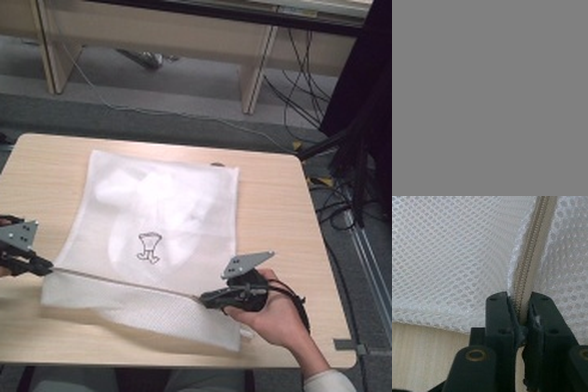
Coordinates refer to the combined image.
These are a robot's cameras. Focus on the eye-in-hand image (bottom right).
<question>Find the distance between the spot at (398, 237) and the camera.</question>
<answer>It's roughly 7.2 in from the lens.</answer>
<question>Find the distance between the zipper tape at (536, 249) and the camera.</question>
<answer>It's roughly 3.9 in from the lens.</answer>
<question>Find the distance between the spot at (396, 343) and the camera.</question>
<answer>It's roughly 6.3 in from the lens.</answer>
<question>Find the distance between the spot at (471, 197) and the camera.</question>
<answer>It's roughly 7.5 in from the lens.</answer>
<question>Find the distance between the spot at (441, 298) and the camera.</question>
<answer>It's roughly 6.5 in from the lens.</answer>
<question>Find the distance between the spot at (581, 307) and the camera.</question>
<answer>It's roughly 4.6 in from the lens.</answer>
